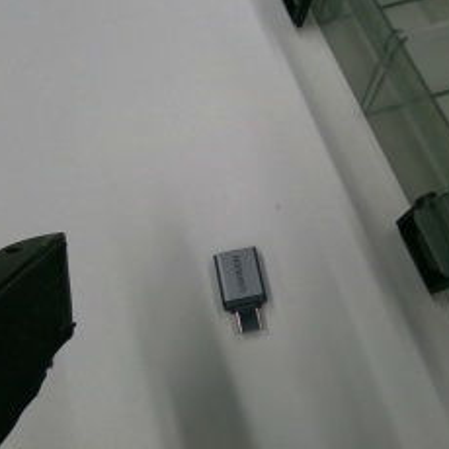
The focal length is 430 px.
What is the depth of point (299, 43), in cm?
17.9
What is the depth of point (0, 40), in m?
0.182
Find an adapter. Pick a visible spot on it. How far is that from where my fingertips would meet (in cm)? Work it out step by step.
Where the fingertips would meet: at (267, 239), depth ≈ 11.2 cm
Adapter: at (239, 272), depth ≈ 13.8 cm
Ahead = object depth - fingertip depth = 13.8 - 11.2 = 2.6 cm
Right of the fingertips ≈ -0.7 cm
Down from the fingertips ≈ 1.2 cm
Straight-line distance = sqrt(ahead^2 + right^2 + down^2) = sqrt(2.6^2 + (-0.7)^2 + 1.2^2) = 2.9 cm
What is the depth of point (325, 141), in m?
0.163
